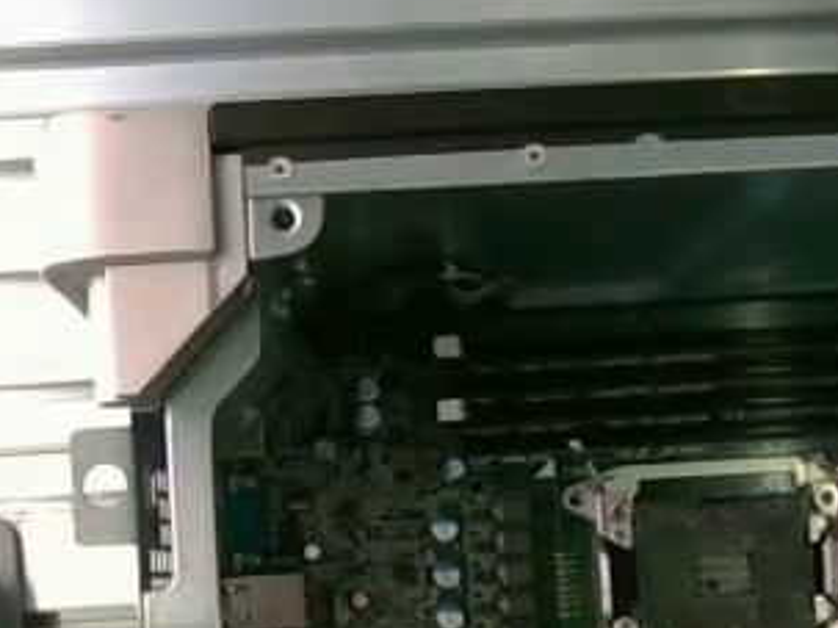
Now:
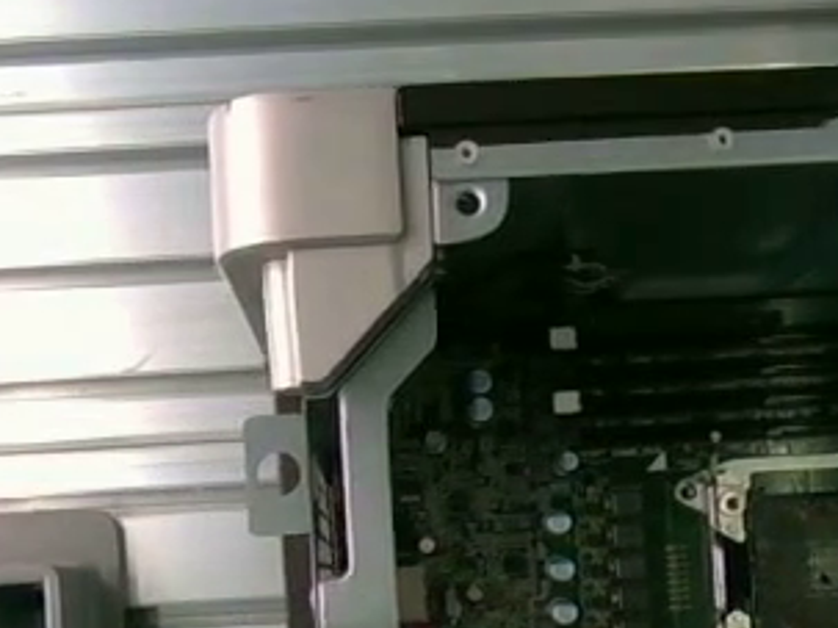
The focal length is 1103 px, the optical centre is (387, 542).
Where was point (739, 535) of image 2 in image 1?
[627, 541]
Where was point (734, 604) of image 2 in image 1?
[621, 610]
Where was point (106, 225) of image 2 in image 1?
[5, 234]
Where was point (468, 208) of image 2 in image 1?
[284, 224]
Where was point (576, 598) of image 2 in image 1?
[464, 605]
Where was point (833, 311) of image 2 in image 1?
[722, 319]
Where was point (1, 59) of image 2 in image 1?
out of view
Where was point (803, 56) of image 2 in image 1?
[699, 65]
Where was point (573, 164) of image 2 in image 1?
[385, 180]
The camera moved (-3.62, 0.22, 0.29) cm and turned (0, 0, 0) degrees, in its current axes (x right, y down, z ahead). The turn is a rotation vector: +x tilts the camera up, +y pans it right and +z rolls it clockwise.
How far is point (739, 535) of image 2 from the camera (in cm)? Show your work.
Match in image 1: (627, 541)
Lens distortion: small
Without the rotation = (627, 541) rotated by (0, 0, 0) degrees = (627, 541)
Disparity in x = 627 - 739 = -112 px
Pixels from centre = 627 - 387 = 240 px
Depth = (focal length * move right - pixels from centre * move ahead) / disparity = (1103 * (-3.62) - 240 * 0.29) / (-112) = (-3992.86 - 69.6) / (-112) = -4062.46 / (-112) = 36.3 cm
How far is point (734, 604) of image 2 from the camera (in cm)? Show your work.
Match in image 1: (621, 610)
Lens distortion: small
Without the rotation = (621, 610) rotated by (0, 0, 0) degrees = (621, 610)
Disparity in x = 621 - 734 = -113 px
Pixels from centre = 621 - 387 = 234 px
Depth = (focal length * move right - pixels from centre * move ahead) / disparity = (1103 * (-3.62) - 234 * 0.29) / (-113) = (-3992.86 - 67.86) / (-113) = -4060.72 / (-113) = 35.9 cm
